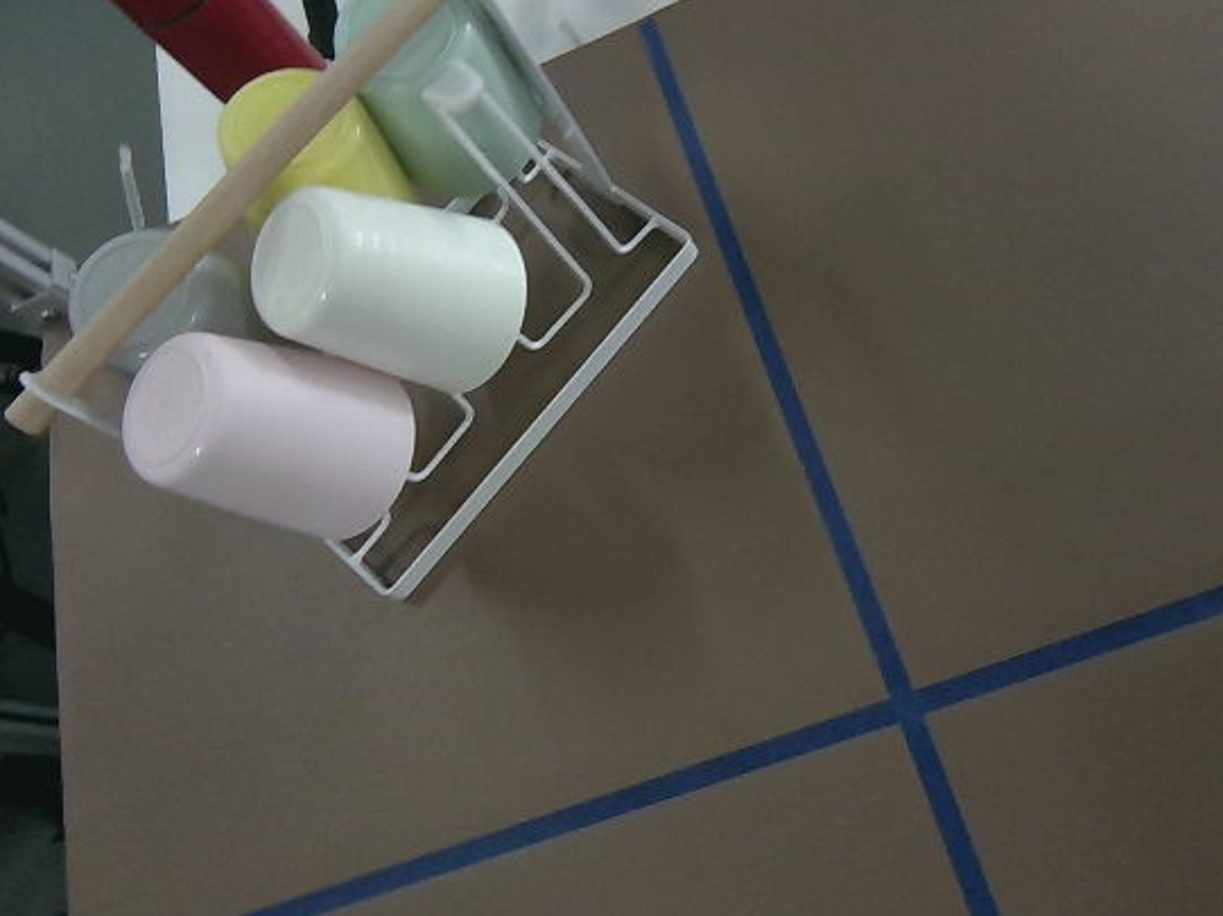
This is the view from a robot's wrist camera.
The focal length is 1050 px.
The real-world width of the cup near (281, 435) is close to 64 millimeters.
